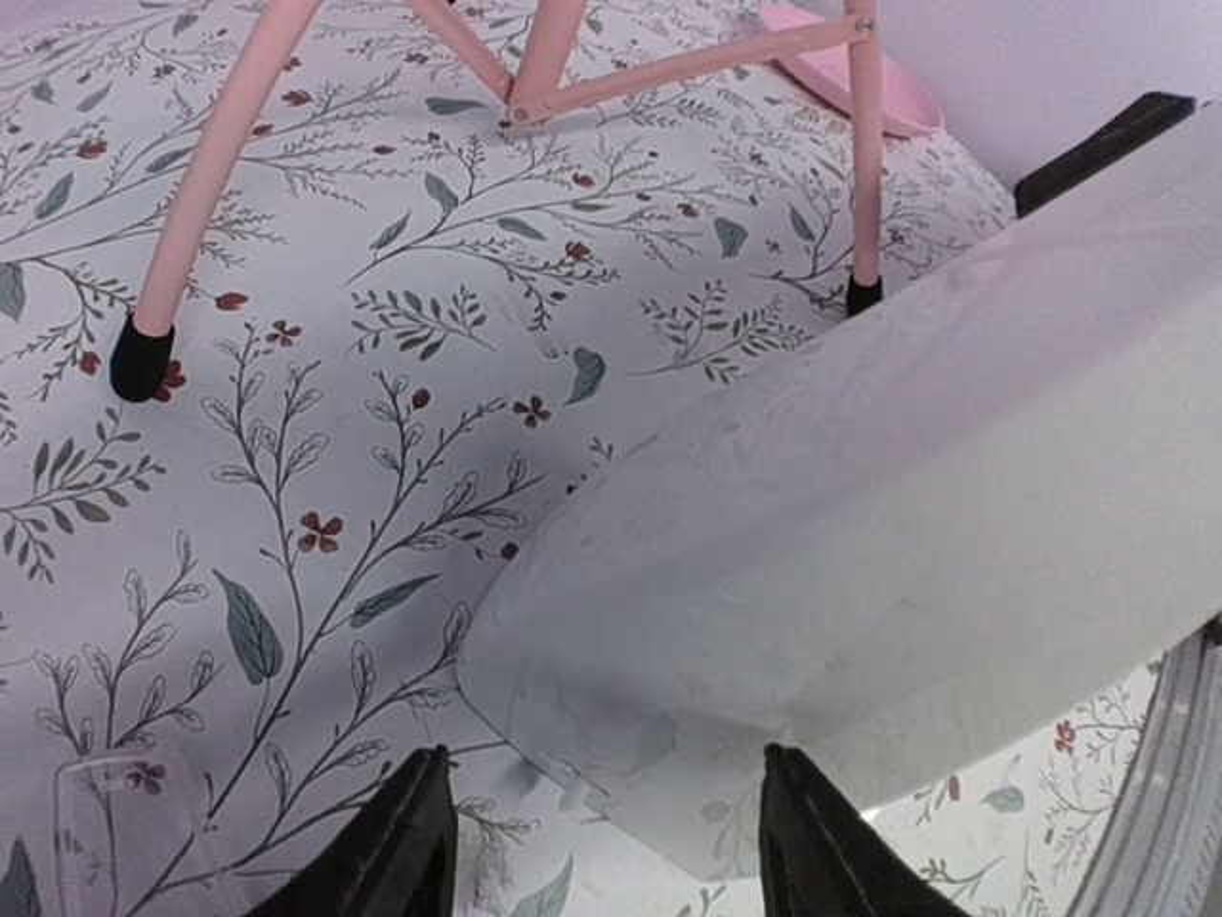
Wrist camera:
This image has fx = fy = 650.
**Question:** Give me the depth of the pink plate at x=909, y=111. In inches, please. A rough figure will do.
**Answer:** 20

